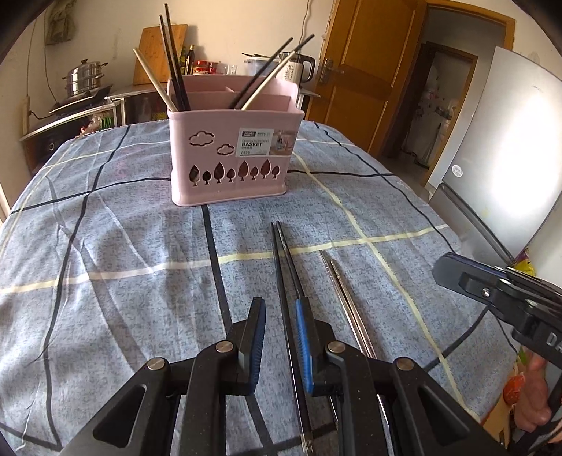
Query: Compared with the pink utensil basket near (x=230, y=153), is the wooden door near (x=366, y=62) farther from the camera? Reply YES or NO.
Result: YES
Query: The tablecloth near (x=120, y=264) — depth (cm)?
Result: about 16.5 centimeters
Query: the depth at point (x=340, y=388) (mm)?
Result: about 59 millimeters
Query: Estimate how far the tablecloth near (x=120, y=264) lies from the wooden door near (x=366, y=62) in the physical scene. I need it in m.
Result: about 1.724 meters
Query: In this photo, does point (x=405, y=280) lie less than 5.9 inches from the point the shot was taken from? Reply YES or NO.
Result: NO
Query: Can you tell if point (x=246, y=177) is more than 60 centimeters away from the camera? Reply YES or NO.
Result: NO
